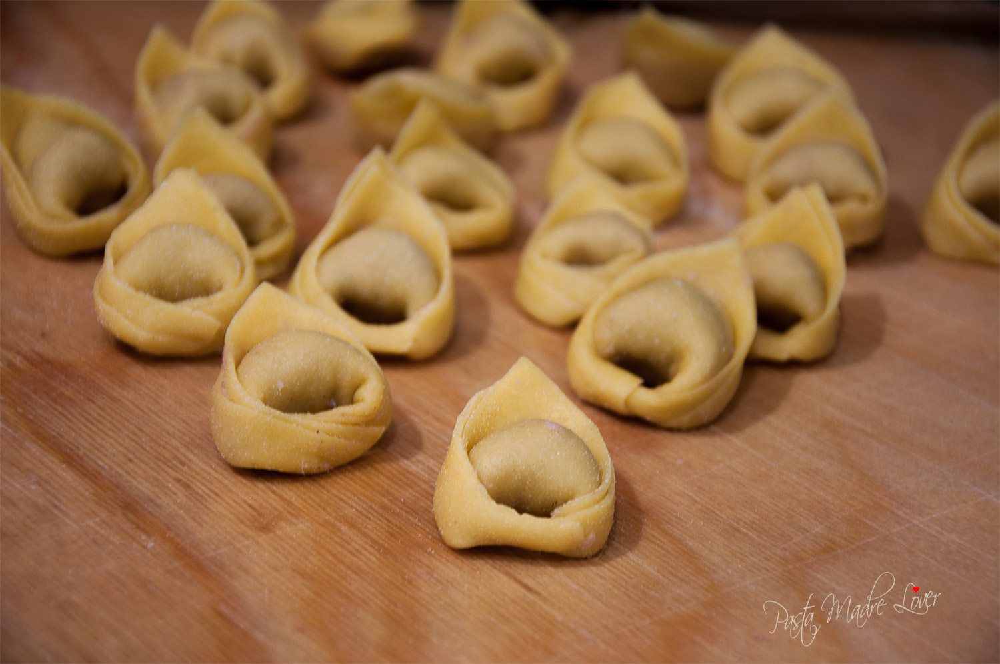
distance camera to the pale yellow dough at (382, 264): 26.1 cm
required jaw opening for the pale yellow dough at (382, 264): 3.0 cm
